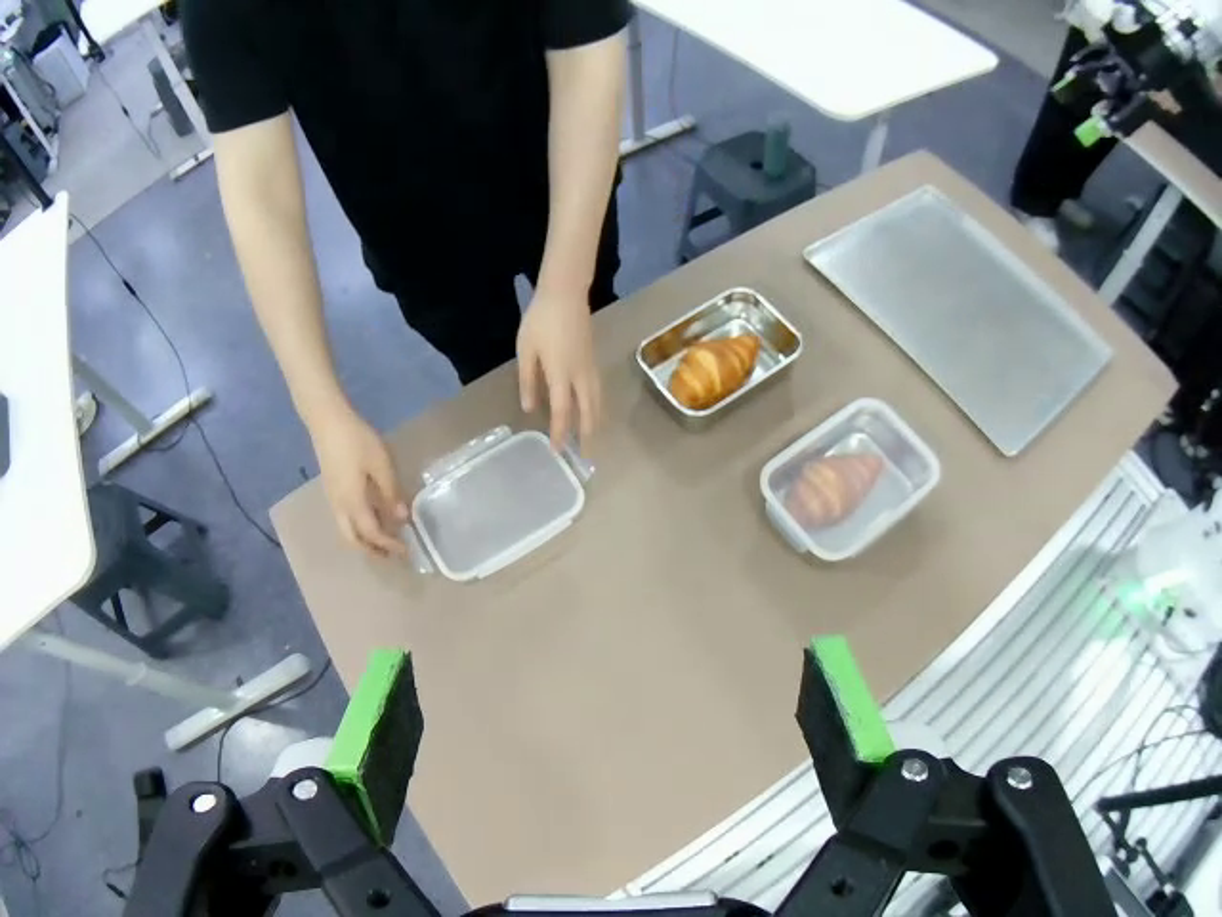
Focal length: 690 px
To fit around the croissant at x=715, y=367, the fingers should spread 7.1 centimeters.
Between the croissant at x=715, y=367 and the container at x=863, y=428, the distance is 19.3 centimeters.
